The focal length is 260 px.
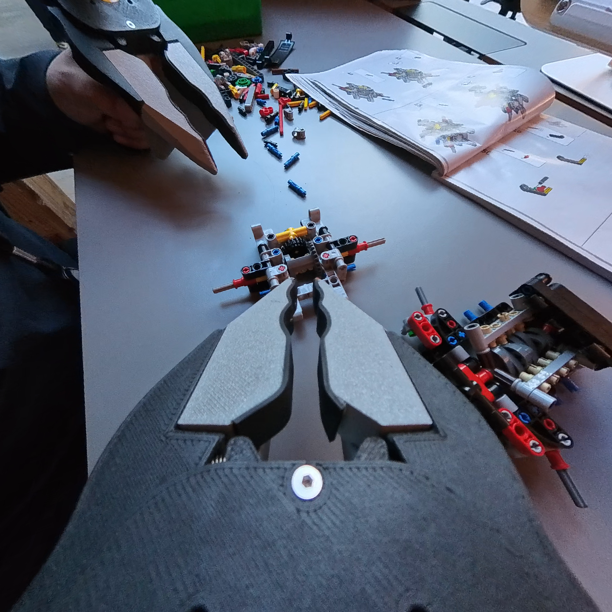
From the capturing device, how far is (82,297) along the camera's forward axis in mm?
197

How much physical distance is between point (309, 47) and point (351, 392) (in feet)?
1.892

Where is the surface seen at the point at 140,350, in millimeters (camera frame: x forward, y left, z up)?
(176, 114, -30)

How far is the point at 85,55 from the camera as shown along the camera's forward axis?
180 mm

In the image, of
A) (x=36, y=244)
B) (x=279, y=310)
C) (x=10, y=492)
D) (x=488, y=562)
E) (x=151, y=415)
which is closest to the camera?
(x=488, y=562)

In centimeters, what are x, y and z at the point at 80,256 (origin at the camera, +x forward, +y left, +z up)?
(21.7, 19.1, 4.2)

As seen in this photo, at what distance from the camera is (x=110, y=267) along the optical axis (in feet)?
0.694

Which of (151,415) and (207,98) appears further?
(207,98)

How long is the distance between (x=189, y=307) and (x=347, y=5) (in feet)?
2.379

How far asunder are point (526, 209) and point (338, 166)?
180 mm

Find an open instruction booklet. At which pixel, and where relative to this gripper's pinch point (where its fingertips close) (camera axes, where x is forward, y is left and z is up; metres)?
(430,109), offset (0.149, -0.147, 0.217)

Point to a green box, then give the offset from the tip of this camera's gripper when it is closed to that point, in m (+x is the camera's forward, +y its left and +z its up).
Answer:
[215,16], offset (0.265, 0.147, 0.457)

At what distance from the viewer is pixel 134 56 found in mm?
199

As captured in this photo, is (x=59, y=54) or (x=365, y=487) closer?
(x=365, y=487)

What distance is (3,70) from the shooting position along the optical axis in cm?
23.7

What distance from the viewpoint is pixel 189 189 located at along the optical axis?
10.15 inches

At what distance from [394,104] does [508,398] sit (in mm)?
349

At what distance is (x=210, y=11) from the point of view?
41.0cm

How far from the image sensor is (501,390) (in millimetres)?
138
